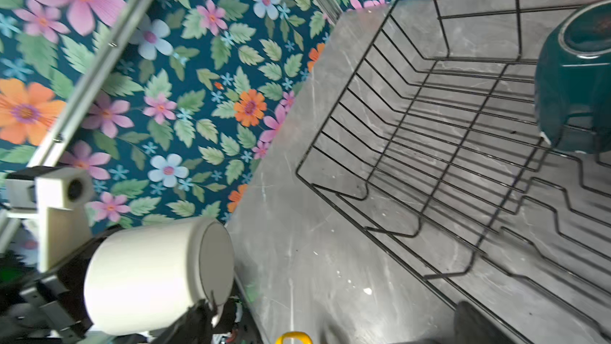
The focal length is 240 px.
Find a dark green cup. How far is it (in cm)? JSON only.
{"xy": [599, 72], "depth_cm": 17.7}
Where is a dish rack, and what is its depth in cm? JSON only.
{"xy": [437, 132], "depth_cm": 38.9}
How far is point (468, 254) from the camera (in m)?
0.30
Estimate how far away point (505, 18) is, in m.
0.39
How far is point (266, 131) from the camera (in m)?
0.79
